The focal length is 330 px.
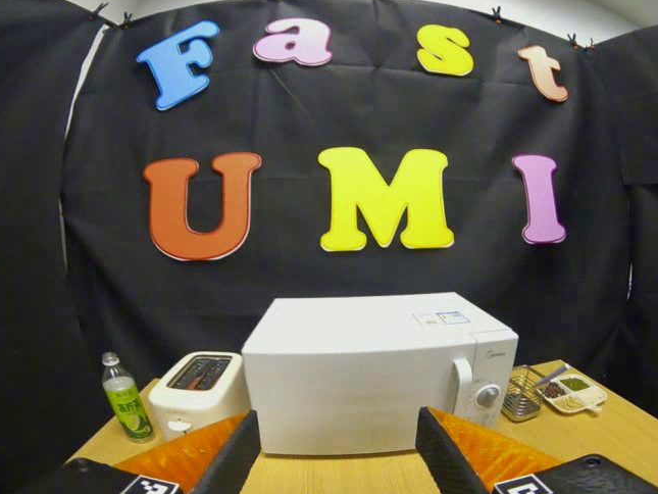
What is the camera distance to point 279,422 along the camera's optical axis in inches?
15.97

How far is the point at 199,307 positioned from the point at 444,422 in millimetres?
714

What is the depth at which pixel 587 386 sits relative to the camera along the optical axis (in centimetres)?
49.2

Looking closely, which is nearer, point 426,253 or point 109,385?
point 109,385

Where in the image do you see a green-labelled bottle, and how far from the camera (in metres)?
(124, 399), 0.402 metres

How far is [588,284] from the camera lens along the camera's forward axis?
760 millimetres

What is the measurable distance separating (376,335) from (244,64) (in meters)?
0.832

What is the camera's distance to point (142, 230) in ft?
2.318

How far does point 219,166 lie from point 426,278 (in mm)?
602

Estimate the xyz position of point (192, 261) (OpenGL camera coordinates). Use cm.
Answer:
(-32.6, -3.5, -72.8)

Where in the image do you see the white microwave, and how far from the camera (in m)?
(349,374), 0.391 m

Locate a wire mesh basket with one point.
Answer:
(522, 399)

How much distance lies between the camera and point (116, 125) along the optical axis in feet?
2.257

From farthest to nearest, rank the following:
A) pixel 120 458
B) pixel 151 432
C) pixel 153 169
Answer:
pixel 153 169 → pixel 151 432 → pixel 120 458

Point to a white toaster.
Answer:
[196, 394]

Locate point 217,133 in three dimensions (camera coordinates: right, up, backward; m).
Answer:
(-0.279, 0.327, -0.741)

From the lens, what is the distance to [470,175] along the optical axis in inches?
31.50

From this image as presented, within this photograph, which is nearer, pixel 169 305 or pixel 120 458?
pixel 120 458

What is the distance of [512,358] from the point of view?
0.396 meters

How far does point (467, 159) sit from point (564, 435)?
30.80 inches

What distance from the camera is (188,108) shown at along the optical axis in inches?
28.60
